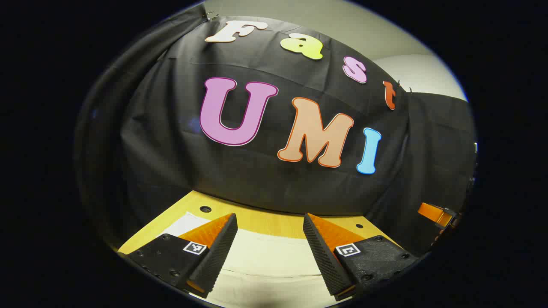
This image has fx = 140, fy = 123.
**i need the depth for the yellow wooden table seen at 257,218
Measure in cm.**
The depth is 48.8 centimetres.

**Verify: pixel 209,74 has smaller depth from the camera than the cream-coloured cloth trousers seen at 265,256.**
No

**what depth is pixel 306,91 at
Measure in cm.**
Maybe 46.6 centimetres.

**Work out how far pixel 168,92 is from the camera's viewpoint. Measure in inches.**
That's 16.6 inches.

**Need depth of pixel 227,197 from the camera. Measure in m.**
About 0.564 metres from the camera.

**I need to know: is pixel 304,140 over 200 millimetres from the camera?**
Yes

